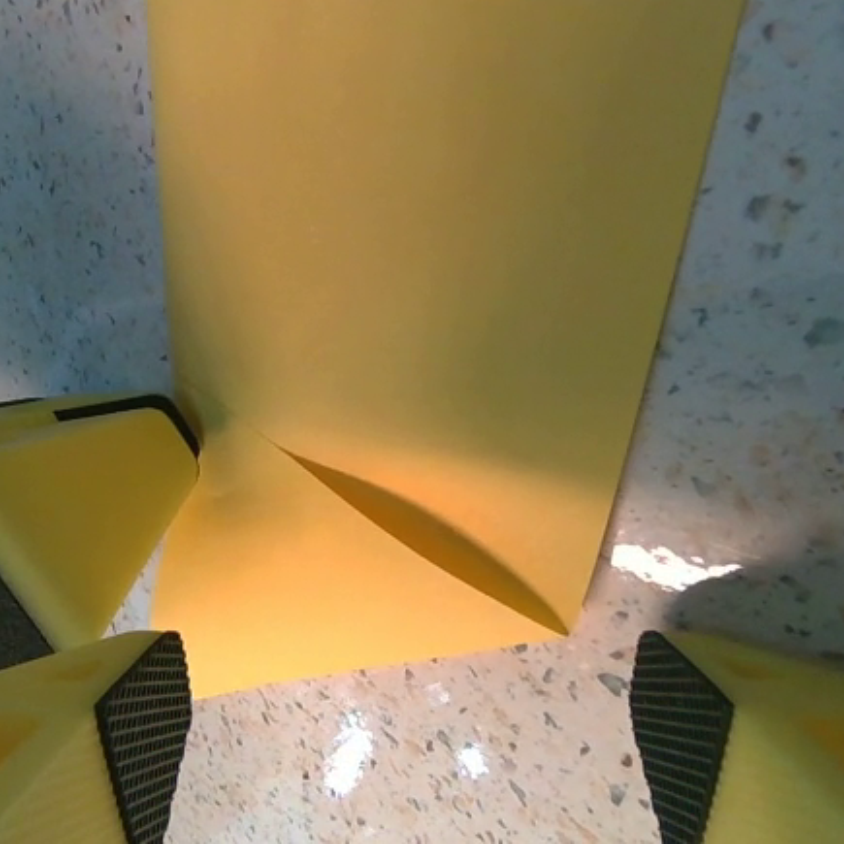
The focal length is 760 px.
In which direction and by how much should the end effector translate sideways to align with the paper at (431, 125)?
Right: 0.3 centimeters
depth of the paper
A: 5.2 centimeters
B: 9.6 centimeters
B: 9.6 centimeters
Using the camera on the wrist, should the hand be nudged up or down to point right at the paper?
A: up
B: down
A: up
